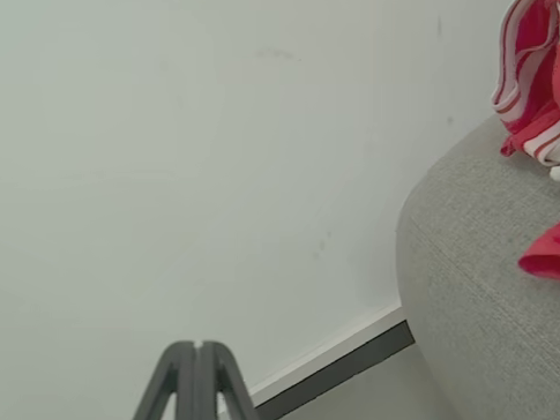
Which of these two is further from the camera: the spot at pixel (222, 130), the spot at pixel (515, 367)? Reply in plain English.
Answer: Between the spot at pixel (222, 130) and the spot at pixel (515, 367), the greater distance from the camera belongs to the spot at pixel (222, 130).
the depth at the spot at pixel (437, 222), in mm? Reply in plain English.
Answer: Measured from the camera, the spot at pixel (437, 222) is 410 millimeters away.
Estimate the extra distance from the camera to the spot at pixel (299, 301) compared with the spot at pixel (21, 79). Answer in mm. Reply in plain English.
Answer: The spot at pixel (299, 301) is farther from the camera than the spot at pixel (21, 79) by 151 millimeters.
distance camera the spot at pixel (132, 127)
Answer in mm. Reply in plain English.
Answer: The spot at pixel (132, 127) sits 637 millimeters from the camera.
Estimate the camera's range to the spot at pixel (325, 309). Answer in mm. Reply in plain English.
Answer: The range from the camera to the spot at pixel (325, 309) is 762 millimeters.
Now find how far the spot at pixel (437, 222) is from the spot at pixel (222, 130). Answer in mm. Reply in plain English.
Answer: The spot at pixel (437, 222) lies at a distance from the spot at pixel (222, 130) of about 318 millimeters.
